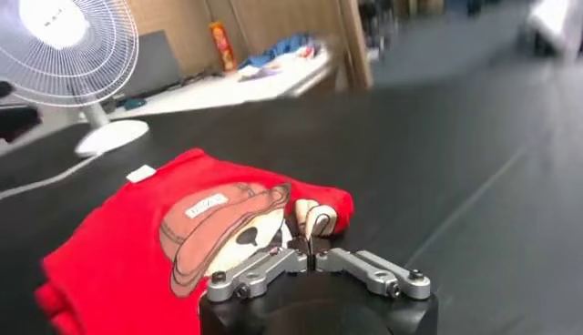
How far does the camera sit from the spot at pixel (507,183)? (in centimetres) Answer in JSON. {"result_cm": 21.2}
Depth-wise, which is further back, the spot at pixel (352,65) or the spot at pixel (255,32)? Answer in JSON. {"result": "spot at pixel (255,32)"}
Estimate depth: the spot at pixel (557,207). (in centimetres) Answer in JSON. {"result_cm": 18.1}
Is the spot at pixel (148,91) nearer to the camera than the spot at pixel (195,144), or the other way round? Answer in JSON. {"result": "spot at pixel (195,144)"}
If you stretched a string from the spot at pixel (255,32) straight to the spot at pixel (468,319), how long would it be? (in centimetres) Answer in JSON. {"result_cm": 152.9}
Measure how far the spot at pixel (148,91) and the spot at pixel (352,65) are from each other. (in centimetres) Answer in JSON. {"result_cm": 92.6}
